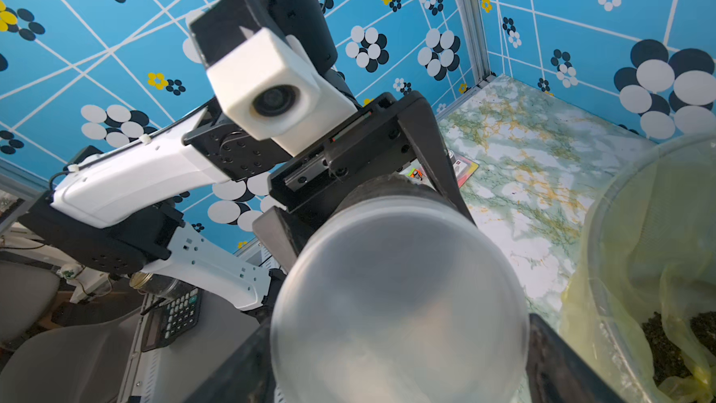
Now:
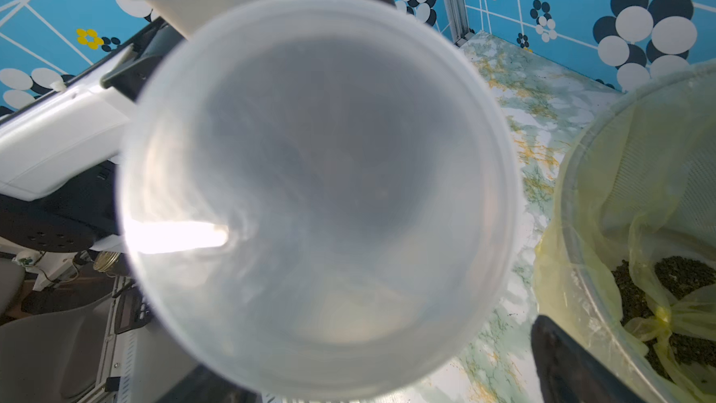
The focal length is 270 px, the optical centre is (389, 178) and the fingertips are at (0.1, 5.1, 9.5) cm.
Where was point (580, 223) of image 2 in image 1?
[607, 275]
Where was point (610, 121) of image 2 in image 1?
[634, 177]
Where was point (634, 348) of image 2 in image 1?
out of view
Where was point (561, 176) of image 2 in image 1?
[586, 227]
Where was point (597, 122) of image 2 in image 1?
[621, 177]
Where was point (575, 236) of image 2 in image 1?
[602, 288]
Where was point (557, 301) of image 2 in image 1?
[586, 353]
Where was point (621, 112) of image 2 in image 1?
[644, 168]
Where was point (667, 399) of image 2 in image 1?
out of view
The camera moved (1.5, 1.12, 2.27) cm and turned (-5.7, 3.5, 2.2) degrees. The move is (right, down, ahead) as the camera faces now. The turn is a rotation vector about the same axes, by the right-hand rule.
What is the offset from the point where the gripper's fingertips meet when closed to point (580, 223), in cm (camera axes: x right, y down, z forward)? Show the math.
In image 1: (607, 275)
Lens distortion: small, but non-square pixels can throw off triangulation
Depth: about 20.2 cm
Right of the camera: about 14.2 cm
Down from the camera: about 3.1 cm
Offset = (right, down, depth) - fingertips = (14.2, 3.1, 20.2) - (0.1, 5.1, 9.5) = (14.1, -2.0, 10.7) cm
Between the fingers? no
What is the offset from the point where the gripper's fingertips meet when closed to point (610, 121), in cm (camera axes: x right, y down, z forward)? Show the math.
In image 1: (634, 177)
Lens distortion: small, but non-square pixels can throw off triangulation
Depth: about 22.6 cm
Right of the camera: about 18.4 cm
Down from the camera: about -4.4 cm
Offset = (right, down, depth) - fingertips = (18.4, -4.4, 22.6) - (0.1, 5.1, 9.5) = (18.3, -9.5, 13.1) cm
Between the fingers? no
